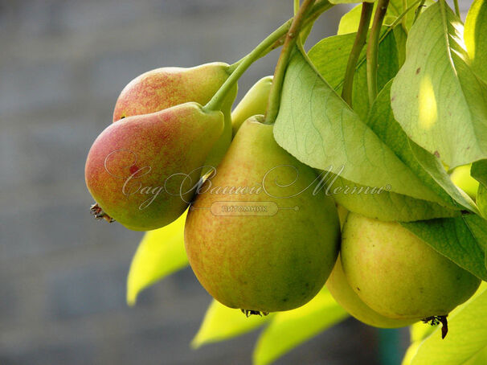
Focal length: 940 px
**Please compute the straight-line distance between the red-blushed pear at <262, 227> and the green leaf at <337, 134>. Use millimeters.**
50

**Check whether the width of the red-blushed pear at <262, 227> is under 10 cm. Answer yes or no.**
yes

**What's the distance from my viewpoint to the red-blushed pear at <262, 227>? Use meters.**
0.397

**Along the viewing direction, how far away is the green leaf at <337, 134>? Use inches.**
15.5

